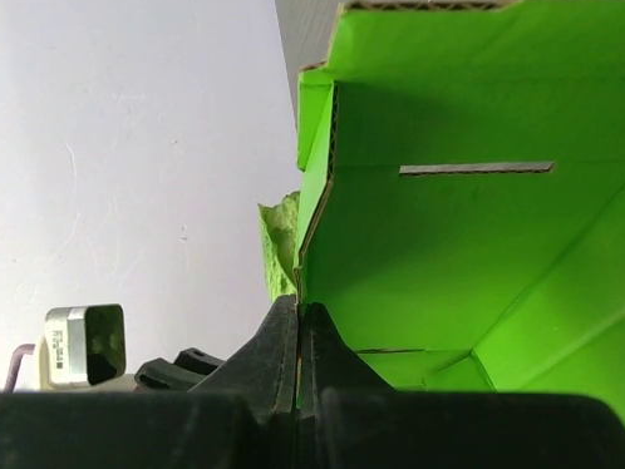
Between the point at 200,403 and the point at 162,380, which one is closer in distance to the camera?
the point at 200,403

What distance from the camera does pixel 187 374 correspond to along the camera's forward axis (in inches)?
9.84

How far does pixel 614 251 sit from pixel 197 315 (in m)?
0.600

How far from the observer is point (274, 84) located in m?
0.675

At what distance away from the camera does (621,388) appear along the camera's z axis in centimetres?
13.2

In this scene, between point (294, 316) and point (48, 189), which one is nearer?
point (294, 316)

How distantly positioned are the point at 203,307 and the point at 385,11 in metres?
0.626

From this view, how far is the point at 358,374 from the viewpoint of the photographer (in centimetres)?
8.9

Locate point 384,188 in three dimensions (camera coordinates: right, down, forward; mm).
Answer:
(18, -11, 121)

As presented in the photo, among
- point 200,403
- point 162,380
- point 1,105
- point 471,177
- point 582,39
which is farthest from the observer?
point 1,105

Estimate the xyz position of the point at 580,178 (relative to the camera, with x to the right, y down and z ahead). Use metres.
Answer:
(0.066, -0.014, 0.120)

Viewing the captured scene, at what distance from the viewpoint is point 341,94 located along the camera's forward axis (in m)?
0.099

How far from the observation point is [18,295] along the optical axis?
0.634 metres

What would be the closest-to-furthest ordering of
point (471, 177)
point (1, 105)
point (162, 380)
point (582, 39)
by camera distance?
point (582, 39)
point (471, 177)
point (162, 380)
point (1, 105)

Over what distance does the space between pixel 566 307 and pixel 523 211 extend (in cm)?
4.0

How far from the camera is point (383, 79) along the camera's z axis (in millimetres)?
94

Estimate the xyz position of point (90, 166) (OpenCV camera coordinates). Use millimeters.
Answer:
(-291, -90, 644)

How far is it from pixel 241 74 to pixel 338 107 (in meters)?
0.609

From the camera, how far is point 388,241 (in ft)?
0.452

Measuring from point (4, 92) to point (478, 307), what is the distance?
2.211ft

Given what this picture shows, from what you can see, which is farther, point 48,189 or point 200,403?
point 48,189

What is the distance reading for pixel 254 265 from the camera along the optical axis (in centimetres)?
67.8
